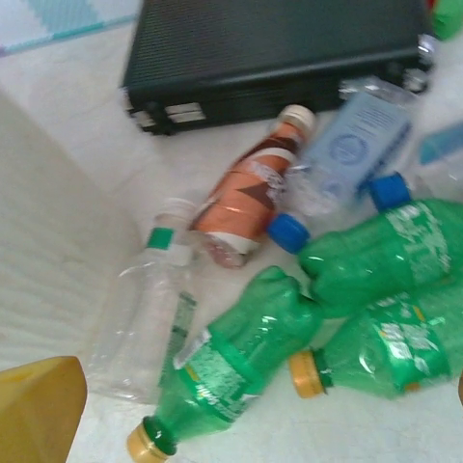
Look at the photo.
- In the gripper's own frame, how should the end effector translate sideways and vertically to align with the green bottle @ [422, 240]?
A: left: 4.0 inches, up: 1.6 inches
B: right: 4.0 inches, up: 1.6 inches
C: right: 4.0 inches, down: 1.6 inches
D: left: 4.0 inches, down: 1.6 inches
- C: right: 4.0 inches, down: 1.6 inches
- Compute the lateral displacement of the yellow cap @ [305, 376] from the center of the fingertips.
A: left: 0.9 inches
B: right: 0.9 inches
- B: right: 0.9 inches
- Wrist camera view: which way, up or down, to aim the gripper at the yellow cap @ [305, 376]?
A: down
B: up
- A: down
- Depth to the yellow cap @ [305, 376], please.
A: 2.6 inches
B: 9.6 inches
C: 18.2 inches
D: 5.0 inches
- B: 9.6 inches
